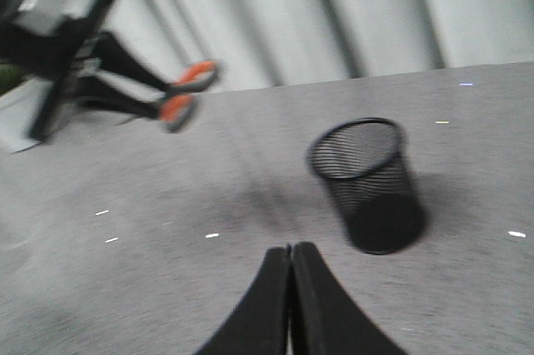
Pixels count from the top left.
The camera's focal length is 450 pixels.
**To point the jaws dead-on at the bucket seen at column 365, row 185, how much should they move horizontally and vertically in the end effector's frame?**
right: 6.2 centimetres, down: 8.1 centimetres

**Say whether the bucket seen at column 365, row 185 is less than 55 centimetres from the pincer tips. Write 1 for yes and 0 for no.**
1

